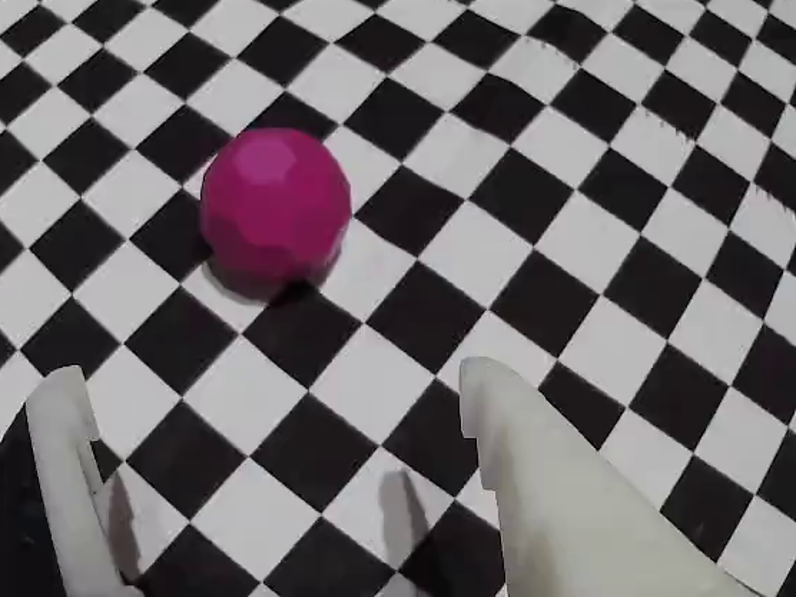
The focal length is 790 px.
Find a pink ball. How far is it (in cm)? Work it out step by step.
Location: (275, 192)
Opposite edges: (275, 129), (275, 281)
Apparent span = 281 - 129 = 152 px
True span ≈ 3.2 cm
Depth = focal length * true span / apparent span = 790 * 3.2 / 152 = 16.6 cm
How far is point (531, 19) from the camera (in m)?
0.227
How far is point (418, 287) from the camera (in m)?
0.182
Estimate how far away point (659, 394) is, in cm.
17.0
